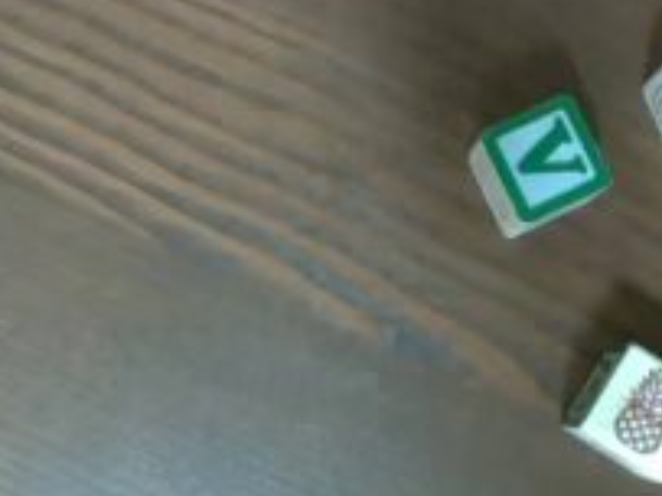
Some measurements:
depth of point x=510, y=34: 0.341 m
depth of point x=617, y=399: 0.296 m
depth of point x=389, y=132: 0.337 m
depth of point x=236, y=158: 0.336 m
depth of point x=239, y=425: 0.326 m
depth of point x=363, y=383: 0.327 m
